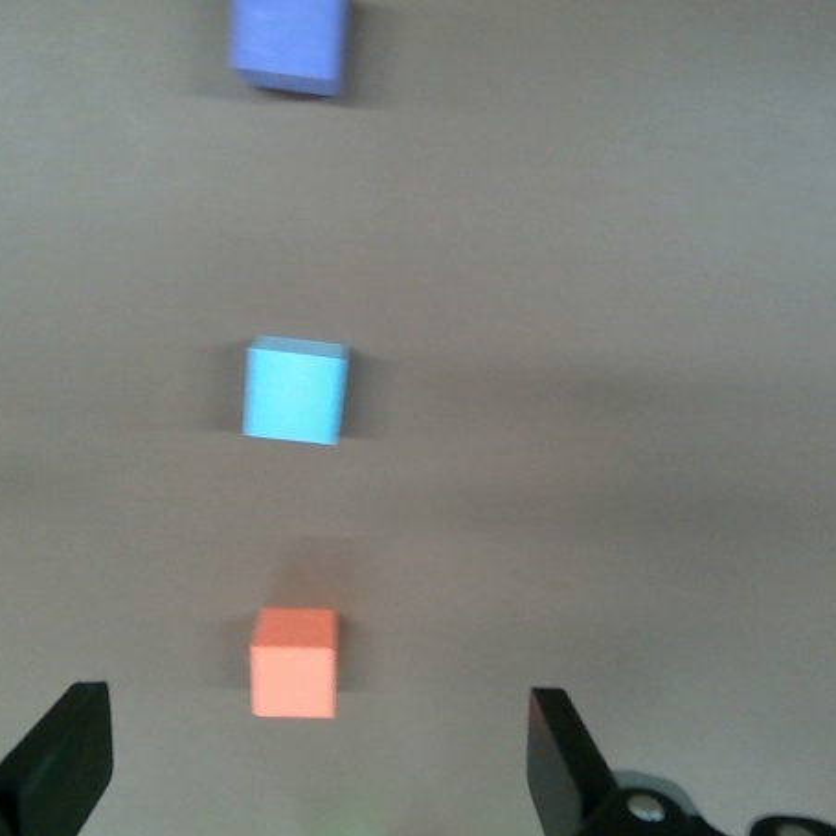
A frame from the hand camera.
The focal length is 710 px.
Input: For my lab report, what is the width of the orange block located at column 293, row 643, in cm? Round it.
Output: About 6 cm.
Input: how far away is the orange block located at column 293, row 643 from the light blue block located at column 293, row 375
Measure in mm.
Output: 212 mm or so.
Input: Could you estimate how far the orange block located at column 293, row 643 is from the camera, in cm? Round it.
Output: It's about 55 cm away.
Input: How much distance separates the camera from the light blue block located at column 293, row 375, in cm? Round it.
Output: The light blue block located at column 293, row 375 sits about 48 cm away.
